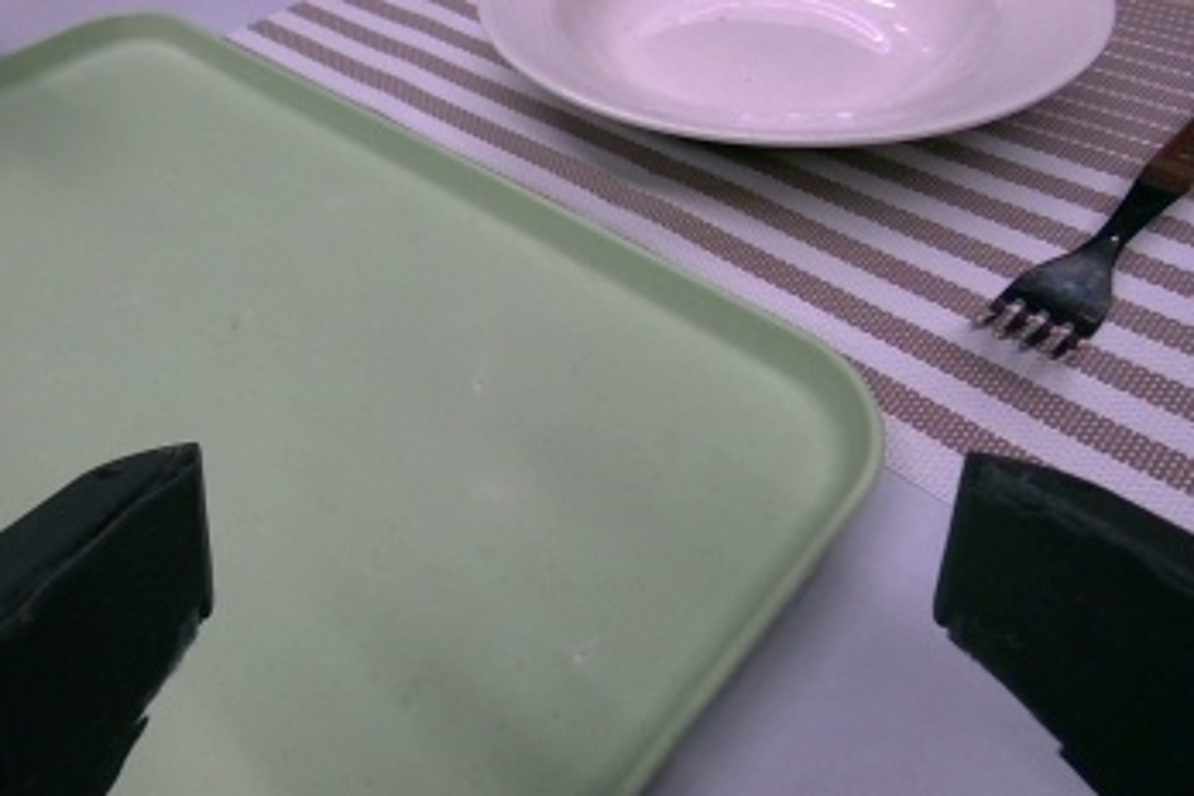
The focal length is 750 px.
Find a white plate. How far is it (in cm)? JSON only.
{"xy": [766, 73], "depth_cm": 27.4}
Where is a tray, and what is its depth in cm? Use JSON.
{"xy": [121, 252], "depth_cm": 24.9}
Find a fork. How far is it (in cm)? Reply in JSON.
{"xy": [1051, 307], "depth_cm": 19.9}
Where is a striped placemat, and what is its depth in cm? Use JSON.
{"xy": [869, 241], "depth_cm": 22.6}
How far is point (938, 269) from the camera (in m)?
0.217
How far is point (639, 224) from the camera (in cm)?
23.8
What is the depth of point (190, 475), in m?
0.082
